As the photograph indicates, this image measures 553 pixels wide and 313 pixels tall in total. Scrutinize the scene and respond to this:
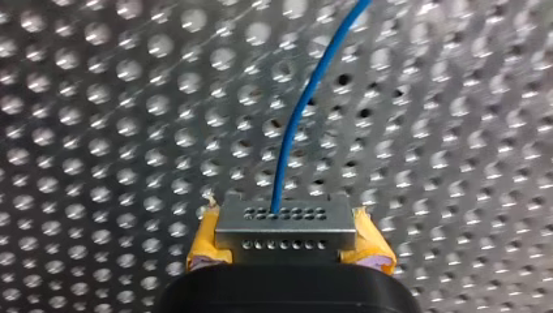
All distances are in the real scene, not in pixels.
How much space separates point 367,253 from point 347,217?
0.012 m

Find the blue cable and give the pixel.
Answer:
[292, 124]

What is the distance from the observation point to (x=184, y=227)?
0.221m

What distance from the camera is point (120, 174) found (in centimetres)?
20.8

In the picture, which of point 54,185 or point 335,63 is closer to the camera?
point 335,63

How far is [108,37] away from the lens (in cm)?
17.8

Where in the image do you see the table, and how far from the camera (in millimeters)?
[98,129], 198 millimeters

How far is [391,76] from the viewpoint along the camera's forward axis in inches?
7.18

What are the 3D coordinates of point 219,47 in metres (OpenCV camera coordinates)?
(-0.027, -0.055, 0.179)

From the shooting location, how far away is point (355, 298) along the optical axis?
0.078 metres

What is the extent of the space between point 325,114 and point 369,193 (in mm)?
51

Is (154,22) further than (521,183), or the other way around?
(521,183)

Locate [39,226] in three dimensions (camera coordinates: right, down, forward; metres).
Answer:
(-0.135, 0.033, 0.223)

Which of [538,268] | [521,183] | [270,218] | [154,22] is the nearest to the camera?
[270,218]

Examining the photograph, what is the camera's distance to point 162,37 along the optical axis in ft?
0.583

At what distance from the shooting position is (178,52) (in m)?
0.180

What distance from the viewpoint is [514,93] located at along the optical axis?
0.184 meters

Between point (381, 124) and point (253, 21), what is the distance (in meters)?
0.077

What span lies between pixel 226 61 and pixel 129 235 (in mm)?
114
